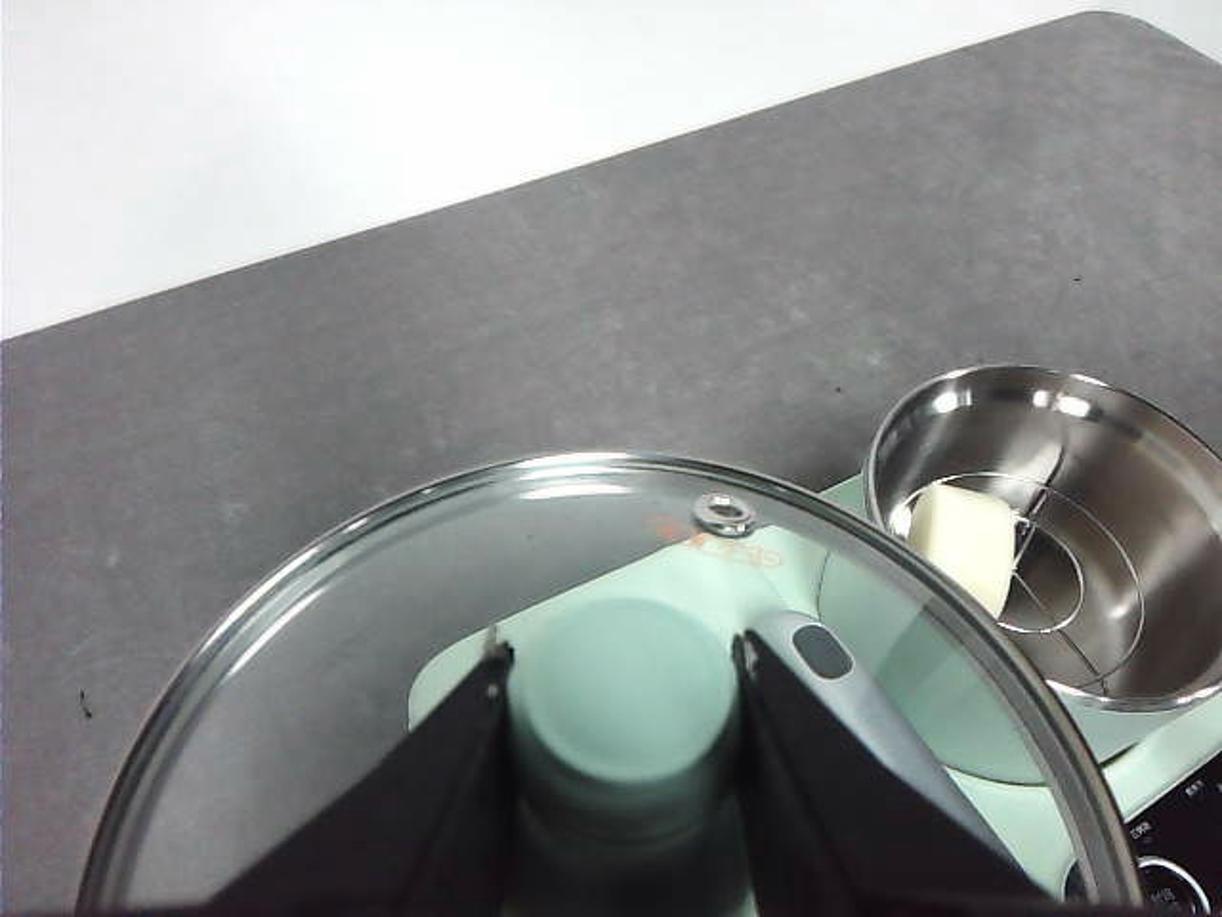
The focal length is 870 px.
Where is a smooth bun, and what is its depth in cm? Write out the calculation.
Location: (959, 545)
Endpoints: (918, 492), (1012, 570)
Size in the image = √((1012 − 918)² + (570 − 492)²) = 122 px
True size ≈ 4.8 cm
Distance from the camera = focal length × true size / size in the image = 870 × 4.8 / 122 = 34.2 cm
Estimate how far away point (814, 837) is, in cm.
8.7
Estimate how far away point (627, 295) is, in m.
0.609
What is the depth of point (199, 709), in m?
0.149
